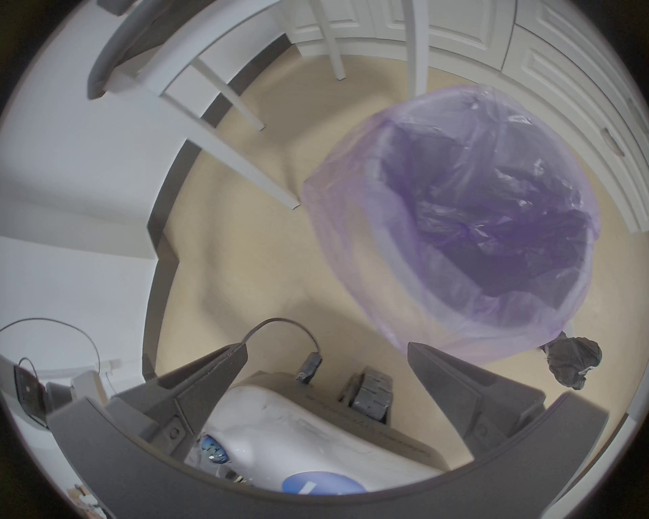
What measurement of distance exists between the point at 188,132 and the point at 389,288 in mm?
416

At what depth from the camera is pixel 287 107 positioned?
0.486 meters

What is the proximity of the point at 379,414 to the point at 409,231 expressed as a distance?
268mm

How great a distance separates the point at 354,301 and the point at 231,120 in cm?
88.1

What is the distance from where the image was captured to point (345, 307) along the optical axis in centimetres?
36.3

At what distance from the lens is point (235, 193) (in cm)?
51.2

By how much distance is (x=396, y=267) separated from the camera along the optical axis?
0.114 metres

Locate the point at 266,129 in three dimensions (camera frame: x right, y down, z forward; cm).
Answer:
(-19.7, -44.7, 50.1)

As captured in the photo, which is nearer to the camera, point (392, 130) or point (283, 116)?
point (392, 130)

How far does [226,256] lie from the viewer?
497mm

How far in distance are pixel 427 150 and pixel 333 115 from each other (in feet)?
1.355

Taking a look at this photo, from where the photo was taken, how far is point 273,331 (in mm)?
417

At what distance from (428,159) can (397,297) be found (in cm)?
25.7

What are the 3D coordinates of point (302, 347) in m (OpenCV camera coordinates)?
(-0.051, 0.208, 0.388)

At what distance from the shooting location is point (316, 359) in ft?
0.904

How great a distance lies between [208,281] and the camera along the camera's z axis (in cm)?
52.2

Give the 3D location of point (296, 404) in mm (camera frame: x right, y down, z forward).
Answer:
(-31, 161, 159)

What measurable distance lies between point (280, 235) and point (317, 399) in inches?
14.14

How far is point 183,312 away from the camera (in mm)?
570

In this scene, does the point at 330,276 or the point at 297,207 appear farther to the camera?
the point at 297,207

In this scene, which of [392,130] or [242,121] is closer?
[392,130]

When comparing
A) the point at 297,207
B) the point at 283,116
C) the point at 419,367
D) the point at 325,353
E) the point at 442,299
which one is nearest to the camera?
the point at 419,367

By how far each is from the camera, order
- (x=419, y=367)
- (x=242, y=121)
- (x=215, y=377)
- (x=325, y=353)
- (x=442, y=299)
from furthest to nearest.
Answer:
(x=242, y=121), (x=325, y=353), (x=442, y=299), (x=419, y=367), (x=215, y=377)
